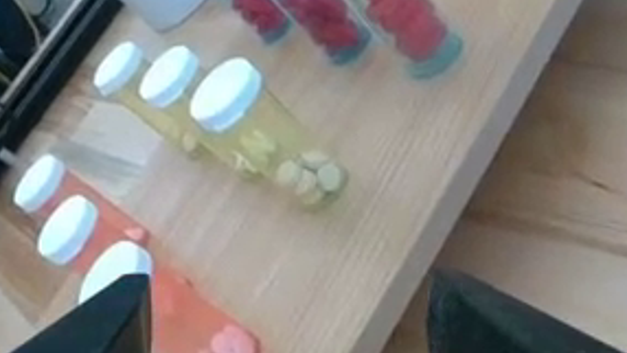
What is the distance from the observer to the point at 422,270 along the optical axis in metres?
0.243

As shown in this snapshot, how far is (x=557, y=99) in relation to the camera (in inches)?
11.95

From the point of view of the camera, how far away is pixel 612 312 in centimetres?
23.6

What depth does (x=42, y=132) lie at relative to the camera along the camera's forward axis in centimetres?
66.8

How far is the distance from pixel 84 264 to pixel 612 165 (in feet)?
0.643

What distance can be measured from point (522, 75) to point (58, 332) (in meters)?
0.217

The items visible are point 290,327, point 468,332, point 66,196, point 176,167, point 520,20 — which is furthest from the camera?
point 176,167

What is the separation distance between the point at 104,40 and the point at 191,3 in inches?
5.96

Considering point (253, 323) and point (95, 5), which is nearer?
point (253, 323)

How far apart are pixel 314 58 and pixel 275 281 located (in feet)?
0.421

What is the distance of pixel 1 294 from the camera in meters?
0.539

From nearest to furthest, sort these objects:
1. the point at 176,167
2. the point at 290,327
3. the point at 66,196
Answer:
the point at 290,327
the point at 66,196
the point at 176,167

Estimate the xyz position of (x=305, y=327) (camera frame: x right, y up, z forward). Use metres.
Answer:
(-0.003, -0.052, 0.247)

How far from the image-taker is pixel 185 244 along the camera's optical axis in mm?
332

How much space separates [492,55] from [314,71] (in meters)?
0.099

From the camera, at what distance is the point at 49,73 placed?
692mm

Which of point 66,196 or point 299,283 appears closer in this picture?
point 299,283

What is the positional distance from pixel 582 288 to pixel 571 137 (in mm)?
67

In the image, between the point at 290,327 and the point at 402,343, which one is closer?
the point at 290,327

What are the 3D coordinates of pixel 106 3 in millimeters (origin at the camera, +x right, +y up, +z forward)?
(-209, 174, 695)

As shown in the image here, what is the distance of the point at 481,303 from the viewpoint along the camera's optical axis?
9.4 cm

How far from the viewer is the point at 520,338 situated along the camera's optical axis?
0.083m

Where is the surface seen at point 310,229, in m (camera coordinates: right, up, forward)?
(-0.002, -0.020, 0.277)
